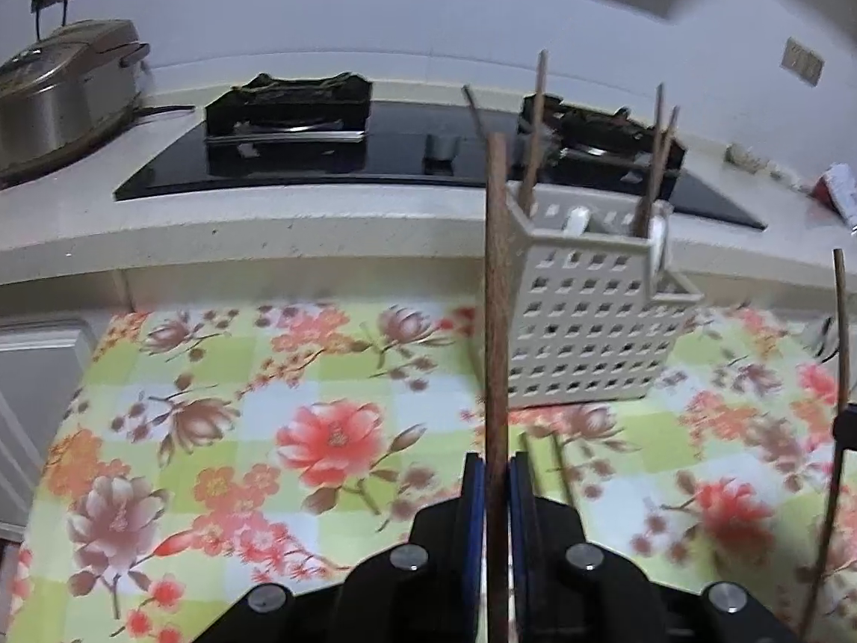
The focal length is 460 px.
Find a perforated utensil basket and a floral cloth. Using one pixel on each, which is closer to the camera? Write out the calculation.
Perforated utensil basket: at (596, 327), depth ≈ 31.1 cm
Floral cloth: at (235, 448), depth ≈ 26.8 cm
Comparison: 26.8 < 31.1
Closer to the camera: floral cloth
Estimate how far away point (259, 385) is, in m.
0.32
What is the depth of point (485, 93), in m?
0.81
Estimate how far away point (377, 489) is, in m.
0.27
